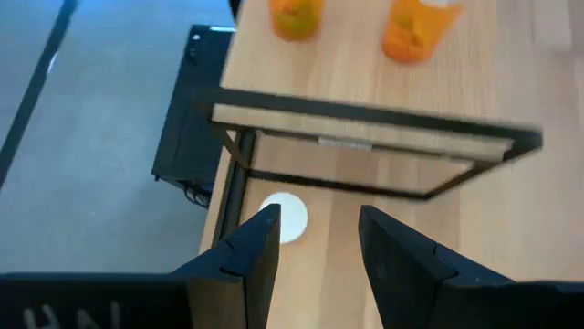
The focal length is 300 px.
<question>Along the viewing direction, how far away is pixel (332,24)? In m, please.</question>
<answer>0.236 metres</answer>
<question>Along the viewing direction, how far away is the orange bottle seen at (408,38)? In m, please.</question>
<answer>0.196 metres</answer>
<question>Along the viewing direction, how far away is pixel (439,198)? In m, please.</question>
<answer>0.333 metres</answer>
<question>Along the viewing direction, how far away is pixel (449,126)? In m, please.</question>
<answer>0.169 metres</answer>
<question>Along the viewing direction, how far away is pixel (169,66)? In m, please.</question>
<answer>1.345 metres</answer>
